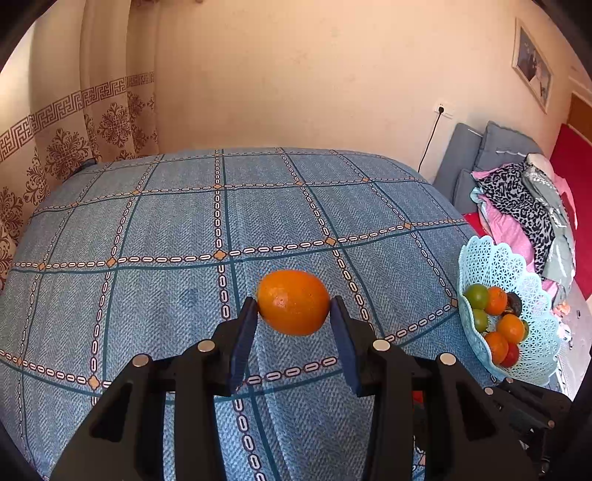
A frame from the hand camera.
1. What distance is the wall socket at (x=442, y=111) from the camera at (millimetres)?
Around 997 millimetres.
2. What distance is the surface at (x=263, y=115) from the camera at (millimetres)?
Around 916 millimetres.
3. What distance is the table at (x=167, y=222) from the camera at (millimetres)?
Around 244 millimetres.
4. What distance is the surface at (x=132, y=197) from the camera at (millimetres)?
Around 261 millimetres.
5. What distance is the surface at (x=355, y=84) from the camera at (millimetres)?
Around 868 millimetres.
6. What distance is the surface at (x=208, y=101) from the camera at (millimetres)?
Around 809 millimetres.
